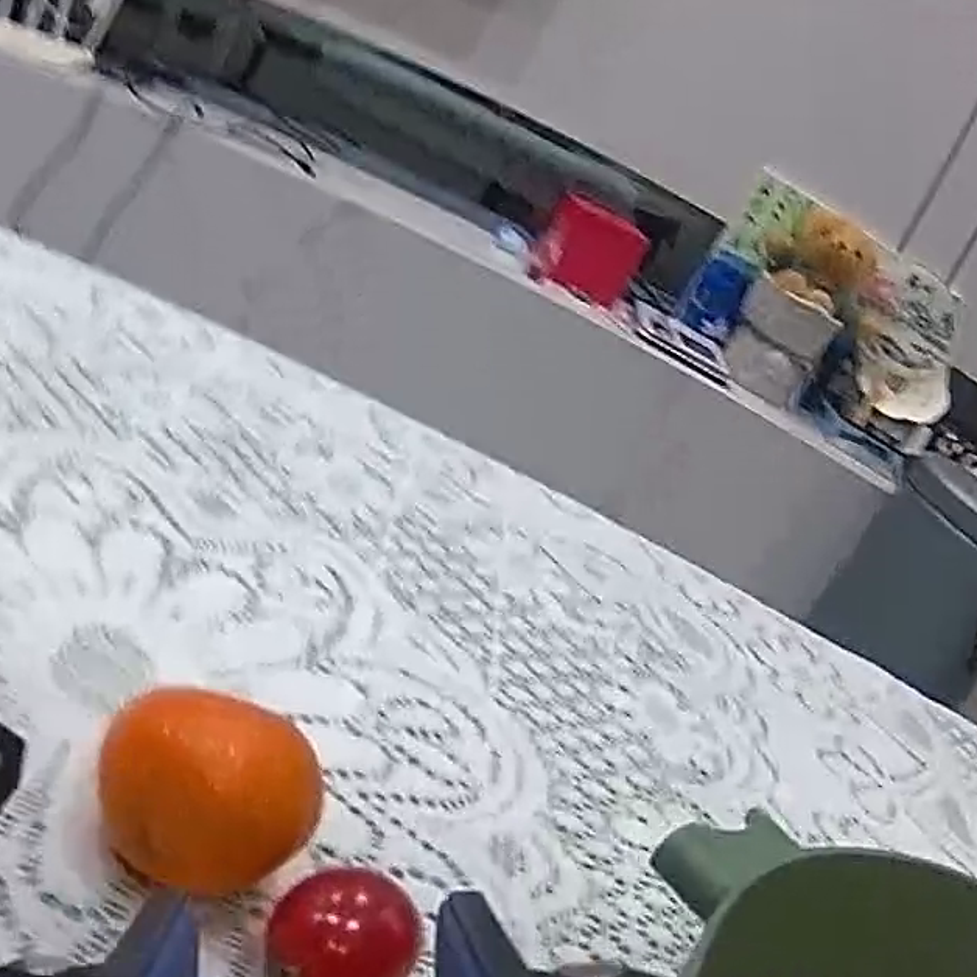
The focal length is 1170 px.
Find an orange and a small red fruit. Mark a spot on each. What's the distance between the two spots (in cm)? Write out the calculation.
Orange: pixel (210, 789), depth ≈ 22.5 cm
Small red fruit: pixel (343, 941), depth ≈ 22.3 cm
Offset in the image plane ≈ 3.9 cm
Depth offset = 22.5 − 22.3 = 0.2 cm
Total distance = √(offset in the image plane² + depth offset²) = √(3.9² + 0.2²) = 3.9 cm
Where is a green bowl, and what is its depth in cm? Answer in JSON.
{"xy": [965, 965], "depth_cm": 21.9}
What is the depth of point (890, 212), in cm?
157.7
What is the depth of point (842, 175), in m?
1.565
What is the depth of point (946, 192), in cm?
154.2
